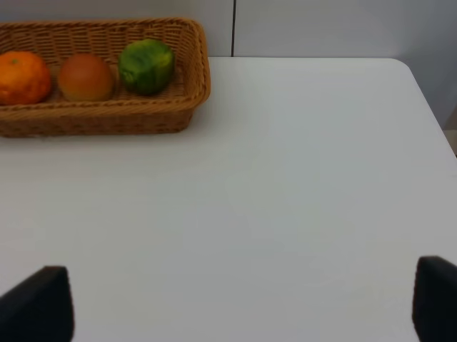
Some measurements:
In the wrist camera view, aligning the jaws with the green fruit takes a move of 9.9 centimeters left and 0.2 centimeters up.
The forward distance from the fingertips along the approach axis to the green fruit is 42.9 centimeters.
